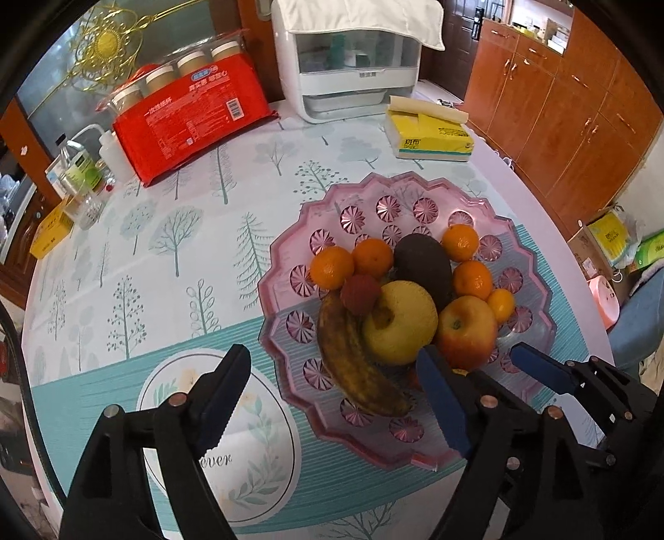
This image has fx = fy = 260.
Suppose the apple is moved to where the browned banana now sits. Which way does it go in the image, right or left?
left

Which direction, left or right, is a sideways-moving arm going if it passes over the browned banana before the apple?
right

If this image were displayed normally, would the yellow tissue pack show up on the left or right half?
right

At a constant speed, which of the yellow tissue pack or the bumpy red fruit at (x=360, y=293) would the camera reach sooner if heading straight for it?
the bumpy red fruit

If the image were rotated 180 degrees, which side would the yellow tissue pack be on, right or left?
left

